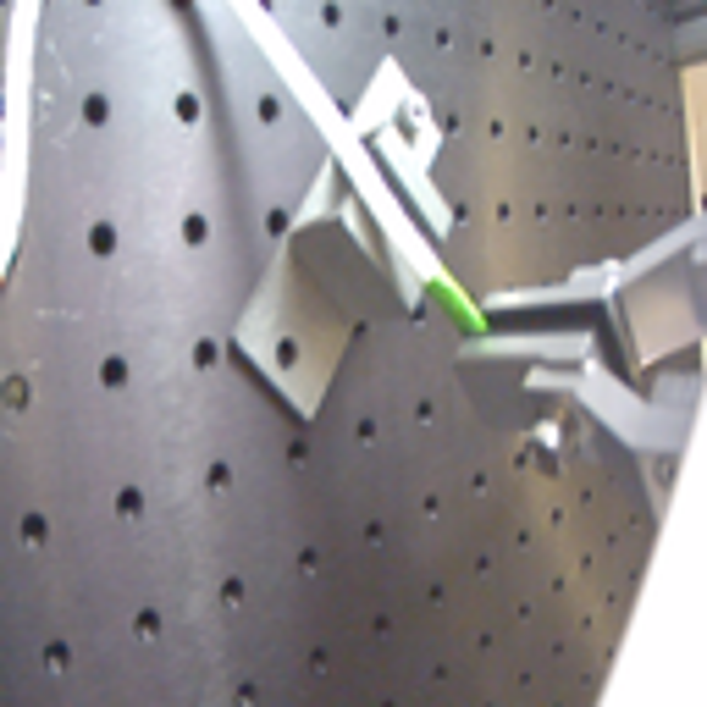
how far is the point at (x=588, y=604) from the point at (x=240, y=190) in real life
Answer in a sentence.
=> The segment joining the point at (x=240, y=190) and the point at (x=588, y=604) has a length of 221 millimeters.
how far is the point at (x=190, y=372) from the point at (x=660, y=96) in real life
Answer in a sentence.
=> The segment joining the point at (x=660, y=96) and the point at (x=190, y=372) has a length of 311 millimeters.
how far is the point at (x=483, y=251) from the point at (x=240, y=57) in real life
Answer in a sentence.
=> The segment joining the point at (x=240, y=57) and the point at (x=483, y=251) has a length of 105 millimeters.
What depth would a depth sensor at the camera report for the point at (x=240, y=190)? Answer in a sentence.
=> The point at (x=240, y=190) appears at a camera distance of 155 millimeters.
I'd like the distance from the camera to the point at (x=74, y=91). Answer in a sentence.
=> The image puts the point at (x=74, y=91) at a depth of 127 millimeters.
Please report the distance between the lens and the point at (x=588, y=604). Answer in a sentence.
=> The distance between the lens and the point at (x=588, y=604) is 263 millimeters.
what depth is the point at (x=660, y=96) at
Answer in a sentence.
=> The camera is separated from the point at (x=660, y=96) by 314 millimeters.
